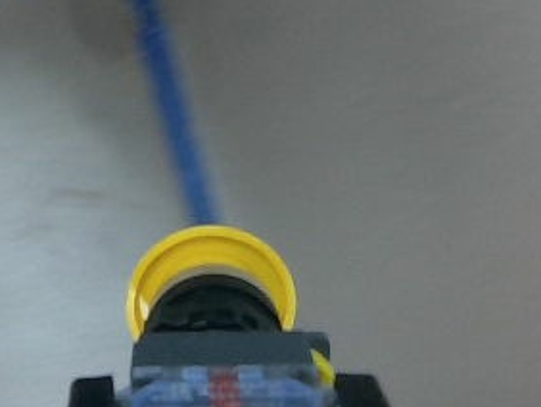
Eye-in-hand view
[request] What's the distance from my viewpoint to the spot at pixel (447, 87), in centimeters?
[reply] 36 centimeters.
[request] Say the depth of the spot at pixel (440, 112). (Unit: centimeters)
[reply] 36 centimeters.
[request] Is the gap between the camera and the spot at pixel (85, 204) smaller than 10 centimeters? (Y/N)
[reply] N.
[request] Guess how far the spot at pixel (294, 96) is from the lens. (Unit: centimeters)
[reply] 34 centimeters.
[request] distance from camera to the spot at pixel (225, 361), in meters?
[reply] 0.16 meters.
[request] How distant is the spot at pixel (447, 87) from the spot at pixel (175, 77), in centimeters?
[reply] 11 centimeters.
